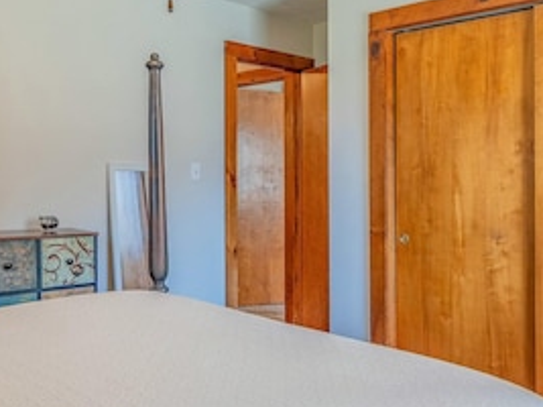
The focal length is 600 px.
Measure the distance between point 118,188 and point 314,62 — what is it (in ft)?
6.70

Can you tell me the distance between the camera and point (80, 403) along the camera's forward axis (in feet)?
3.53

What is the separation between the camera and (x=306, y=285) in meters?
4.47

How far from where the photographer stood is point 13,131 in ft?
9.30

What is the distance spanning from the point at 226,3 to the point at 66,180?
1.69 metres

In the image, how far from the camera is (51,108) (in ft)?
9.83

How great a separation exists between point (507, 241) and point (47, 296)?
2181 millimetres

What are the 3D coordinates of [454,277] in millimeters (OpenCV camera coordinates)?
(887, 366, 3211)

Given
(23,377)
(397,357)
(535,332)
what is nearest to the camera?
(23,377)

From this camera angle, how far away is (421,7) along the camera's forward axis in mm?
3226

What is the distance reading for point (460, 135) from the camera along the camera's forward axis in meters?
3.17

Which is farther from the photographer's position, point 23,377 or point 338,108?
point 338,108

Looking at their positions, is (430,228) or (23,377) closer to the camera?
(23,377)

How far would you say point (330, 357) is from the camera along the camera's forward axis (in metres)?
1.45

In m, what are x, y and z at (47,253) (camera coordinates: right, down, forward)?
(-1.04, 0.23, 2.65)

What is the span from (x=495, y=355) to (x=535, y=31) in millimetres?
1517

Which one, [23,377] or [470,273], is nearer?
[23,377]

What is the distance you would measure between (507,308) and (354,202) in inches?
36.8

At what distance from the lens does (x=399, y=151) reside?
339 centimetres

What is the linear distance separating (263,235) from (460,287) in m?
2.71

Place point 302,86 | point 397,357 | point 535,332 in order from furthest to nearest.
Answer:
1. point 302,86
2. point 535,332
3. point 397,357

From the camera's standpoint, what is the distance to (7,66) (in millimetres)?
2804

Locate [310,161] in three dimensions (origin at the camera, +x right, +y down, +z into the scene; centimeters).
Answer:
(26, -31, 451)
